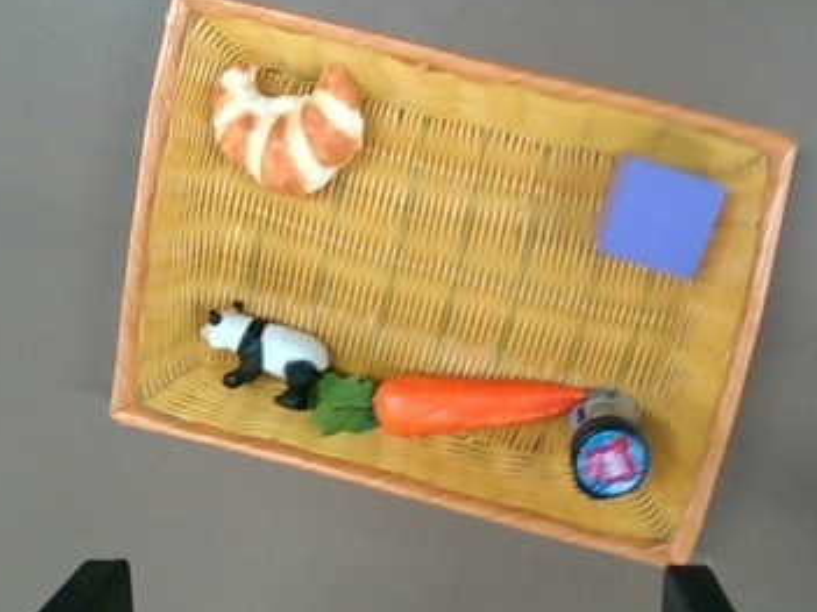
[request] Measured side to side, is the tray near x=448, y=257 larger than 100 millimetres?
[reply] yes
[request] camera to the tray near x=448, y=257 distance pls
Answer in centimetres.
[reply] 62.3
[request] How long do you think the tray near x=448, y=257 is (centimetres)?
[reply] 39.8
